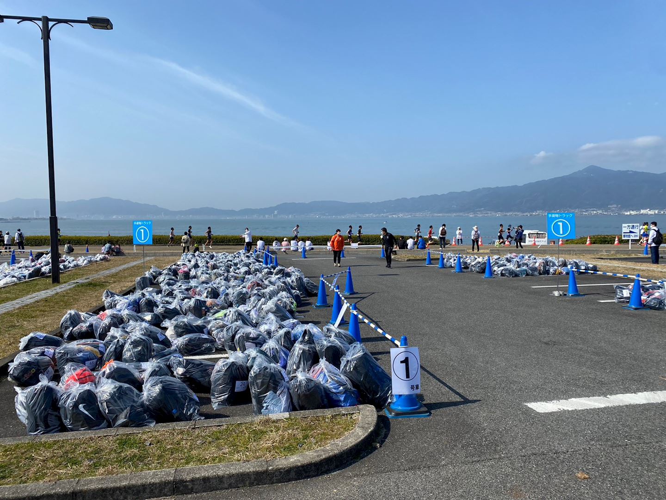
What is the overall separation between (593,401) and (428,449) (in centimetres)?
233

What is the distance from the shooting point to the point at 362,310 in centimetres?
1143

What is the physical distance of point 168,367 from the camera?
632cm

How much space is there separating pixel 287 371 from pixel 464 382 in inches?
86.2

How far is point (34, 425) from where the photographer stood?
480 cm

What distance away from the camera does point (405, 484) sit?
3764 millimetres

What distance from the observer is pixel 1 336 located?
871cm

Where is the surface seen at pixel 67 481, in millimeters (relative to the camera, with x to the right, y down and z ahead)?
(-1959, 1707, 3682)

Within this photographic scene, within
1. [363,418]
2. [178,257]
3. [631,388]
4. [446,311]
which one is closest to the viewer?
[363,418]

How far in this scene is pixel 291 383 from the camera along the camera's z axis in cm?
523

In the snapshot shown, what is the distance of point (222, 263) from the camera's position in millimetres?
18609

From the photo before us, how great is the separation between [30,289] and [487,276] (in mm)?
14896

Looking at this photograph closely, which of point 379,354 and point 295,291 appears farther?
point 295,291

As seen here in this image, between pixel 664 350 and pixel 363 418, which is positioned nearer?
pixel 363 418

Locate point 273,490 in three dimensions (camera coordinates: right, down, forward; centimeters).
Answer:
(-45, 181, 375)

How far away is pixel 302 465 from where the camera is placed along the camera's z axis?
391 centimetres

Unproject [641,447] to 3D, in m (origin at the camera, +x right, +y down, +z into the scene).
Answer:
(2.68, 1.72, 4.34)

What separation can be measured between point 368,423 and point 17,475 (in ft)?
9.43

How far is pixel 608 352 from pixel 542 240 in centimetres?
3766

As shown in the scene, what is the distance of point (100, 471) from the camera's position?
151 inches

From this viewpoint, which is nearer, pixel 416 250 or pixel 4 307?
pixel 4 307

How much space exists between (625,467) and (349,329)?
4.61 meters

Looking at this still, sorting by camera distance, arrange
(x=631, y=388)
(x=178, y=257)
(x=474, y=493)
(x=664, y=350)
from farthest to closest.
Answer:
(x=178, y=257), (x=664, y=350), (x=631, y=388), (x=474, y=493)
